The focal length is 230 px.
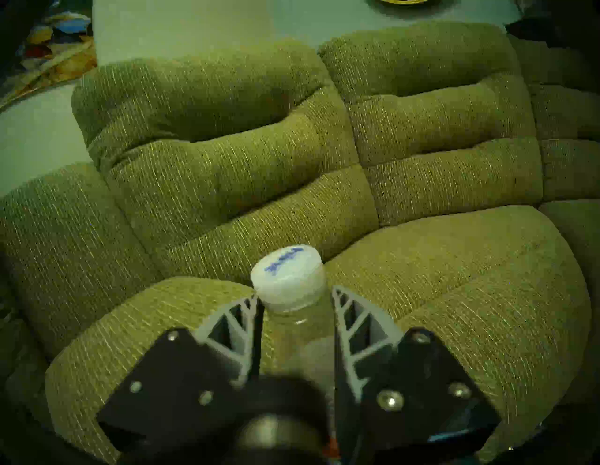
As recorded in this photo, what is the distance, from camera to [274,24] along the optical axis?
126.3 centimetres

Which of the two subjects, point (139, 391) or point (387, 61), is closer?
point (139, 391)

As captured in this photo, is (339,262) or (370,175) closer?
(339,262)

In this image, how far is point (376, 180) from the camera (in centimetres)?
70.5

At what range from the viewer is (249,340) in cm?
7.9

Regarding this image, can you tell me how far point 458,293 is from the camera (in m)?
0.354

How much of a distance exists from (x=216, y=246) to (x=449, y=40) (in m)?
0.951

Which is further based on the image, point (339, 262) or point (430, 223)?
point (430, 223)

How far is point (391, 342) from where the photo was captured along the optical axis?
0.074m

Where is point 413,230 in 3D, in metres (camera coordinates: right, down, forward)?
(0.321, -0.008, 0.622)

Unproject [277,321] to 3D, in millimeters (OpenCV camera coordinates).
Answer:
(-10, 39, 101)

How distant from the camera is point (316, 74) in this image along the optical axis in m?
0.646

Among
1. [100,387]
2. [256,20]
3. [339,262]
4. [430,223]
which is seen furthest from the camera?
[256,20]

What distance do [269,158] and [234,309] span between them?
1.672 feet

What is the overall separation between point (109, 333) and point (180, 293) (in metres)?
0.112

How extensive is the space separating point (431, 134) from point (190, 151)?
2.244 feet

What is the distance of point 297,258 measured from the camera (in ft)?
0.361

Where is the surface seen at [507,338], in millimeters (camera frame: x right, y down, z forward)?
(291, 147, 259)

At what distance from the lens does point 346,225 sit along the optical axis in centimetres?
64.2

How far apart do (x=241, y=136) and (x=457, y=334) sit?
0.597m

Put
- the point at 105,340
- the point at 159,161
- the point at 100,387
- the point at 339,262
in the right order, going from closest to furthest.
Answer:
1. the point at 100,387
2. the point at 105,340
3. the point at 159,161
4. the point at 339,262

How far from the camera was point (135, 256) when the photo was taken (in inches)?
18.65

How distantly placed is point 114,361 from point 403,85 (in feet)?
3.133
